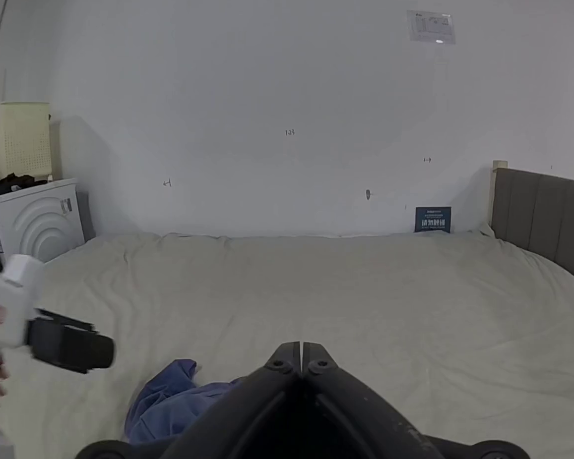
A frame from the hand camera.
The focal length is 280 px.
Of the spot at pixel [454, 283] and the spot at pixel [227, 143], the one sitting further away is the spot at pixel [227, 143].
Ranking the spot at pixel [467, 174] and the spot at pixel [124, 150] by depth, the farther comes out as the spot at pixel [124, 150].
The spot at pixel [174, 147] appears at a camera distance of 129.4 cm.
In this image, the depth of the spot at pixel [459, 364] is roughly 39.7 cm.
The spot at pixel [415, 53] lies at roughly 99.8 cm from the camera.
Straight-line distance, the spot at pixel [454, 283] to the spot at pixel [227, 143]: 107.9 cm.
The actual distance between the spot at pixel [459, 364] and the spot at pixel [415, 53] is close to 121.2 cm.
